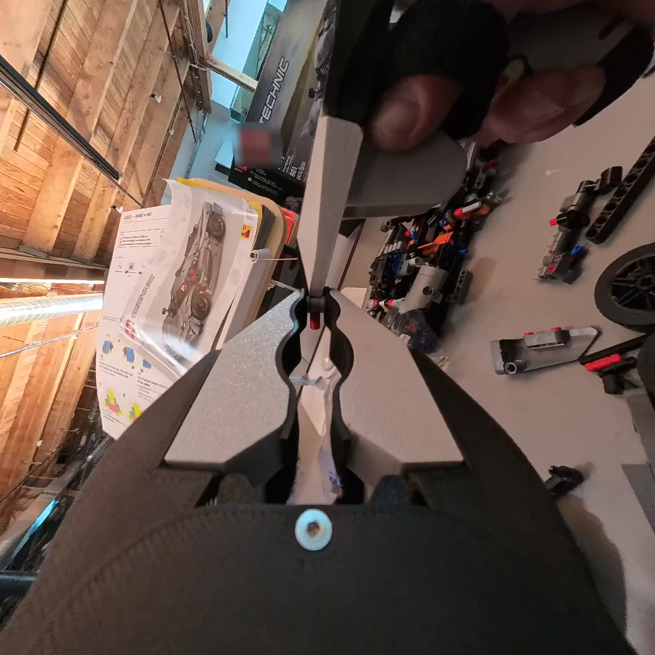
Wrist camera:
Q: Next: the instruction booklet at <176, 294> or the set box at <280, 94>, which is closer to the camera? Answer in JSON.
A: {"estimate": "instruction booklet"}
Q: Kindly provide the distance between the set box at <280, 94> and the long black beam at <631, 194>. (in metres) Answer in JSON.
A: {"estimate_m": 0.52}
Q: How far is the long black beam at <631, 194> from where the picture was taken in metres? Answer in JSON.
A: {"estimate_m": 0.17}
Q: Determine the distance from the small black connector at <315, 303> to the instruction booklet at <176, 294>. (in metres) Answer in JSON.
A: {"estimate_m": 0.36}
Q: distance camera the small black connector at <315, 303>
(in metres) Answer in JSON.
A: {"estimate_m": 0.13}
